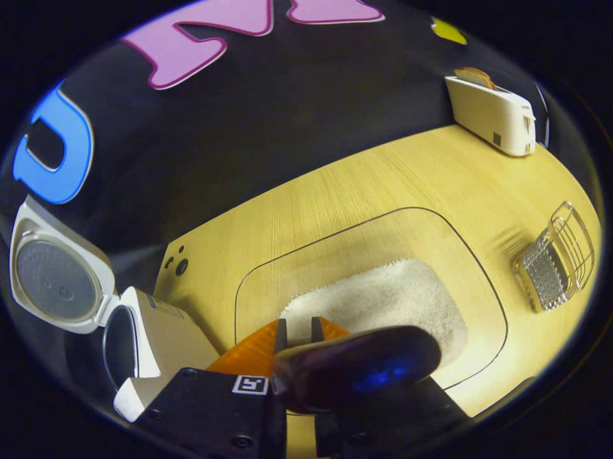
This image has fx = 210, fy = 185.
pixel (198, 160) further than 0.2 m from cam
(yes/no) yes
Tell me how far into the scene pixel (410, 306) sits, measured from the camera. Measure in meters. Around 0.192 m.
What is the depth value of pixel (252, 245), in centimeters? Estimated at 38.9 cm.
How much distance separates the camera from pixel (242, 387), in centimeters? Maybe 6.1 cm.
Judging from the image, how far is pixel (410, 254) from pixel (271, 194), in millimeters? Around 337 mm, point to point.
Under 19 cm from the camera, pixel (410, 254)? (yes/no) no
